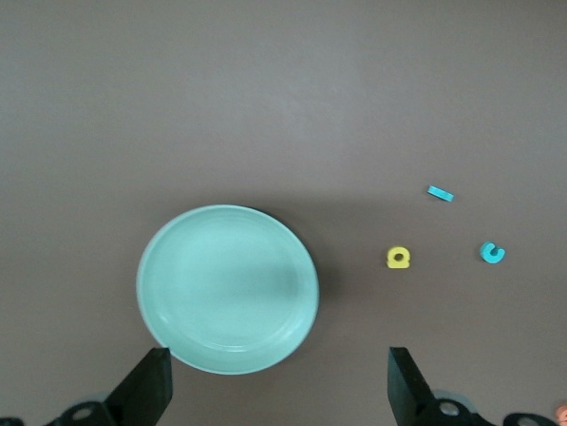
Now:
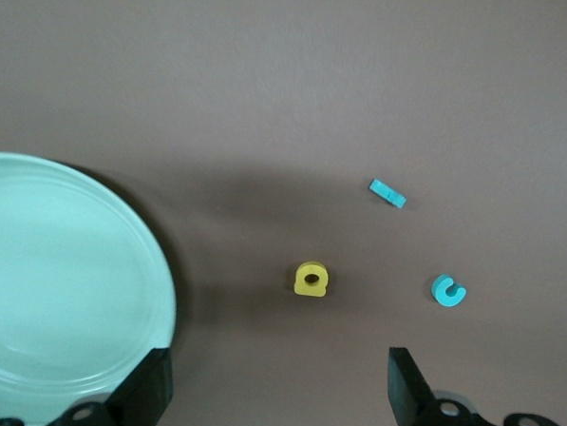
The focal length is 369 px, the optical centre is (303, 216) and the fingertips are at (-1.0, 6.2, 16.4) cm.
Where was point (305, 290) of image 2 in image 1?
[395, 264]
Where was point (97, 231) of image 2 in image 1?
[265, 245]
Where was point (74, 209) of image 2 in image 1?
[251, 233]
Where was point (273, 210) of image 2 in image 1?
[367, 216]
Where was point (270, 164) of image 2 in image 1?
[362, 187]
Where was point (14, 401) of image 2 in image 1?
[217, 360]
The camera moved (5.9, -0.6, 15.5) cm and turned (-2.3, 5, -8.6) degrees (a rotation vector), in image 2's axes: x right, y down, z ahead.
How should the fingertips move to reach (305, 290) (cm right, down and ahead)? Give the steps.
In image 1: (395, 264)
Lens distortion: small
With the camera's turn undone = (395, 264) rotated by (2.3, -5, 8.6) degrees = (354, 259)
Parallax in x = 354 - 305 = 49 px
Pixels from centre = 354 - 303 = 51 px
Depth = (focal length * move right - pixels from centre * move ahead) / parallax = (369 * 5.9 - 51 * 15.5) / 49 = (2177.1 - 790.5) / 49 = 1386.6 / 49 = 28.3 cm
Right of the camera = (x - centre x) * depth / focal length = (305 - 303) * 28.3 / 369 = 0.2 cm
Down from the camera = (y - centre y) * depth / focal length = (290 - 216) * 28.3 / 369 = 5.7 cm
From the fingertips = (right, down, depth) - fingertips = (0.2, 5.7, 28.3) - (-1.0, 6.2, 16.4) = (1.2, -0.5, 11.9) cm
Would closing now pinch that exact spot? no
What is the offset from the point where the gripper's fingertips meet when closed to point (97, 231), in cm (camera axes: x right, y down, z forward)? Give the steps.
In image 1: (265, 245)
Lens distortion: small
With the camera's turn undone = (265, 245) rotated by (2.3, -5, 8.6) degrees = (229, 222)
Parallax in x = 229 - 97 = 132 px
Pixels from centre = 229 - 303 = -74 px
Depth = (focal length * move right - pixels from centre * move ahead) / parallax = (369 * 5.9 - (-74) * 15.5) / 132 = (2177.1 - (-1147)) / 132 = 3324.1 / 132 = 25.2 cm
Right of the camera ≈ -14.2 cm
Down from the camera ≈ 1.1 cm
From the fingertips = (right, down, depth) - fingertips = (-14.2, 1.1, 25.2) - (-1.0, 6.2, 16.4) = (-13.2, -5.1, 8.8) cm
Would closing now pinch that exact spot? no
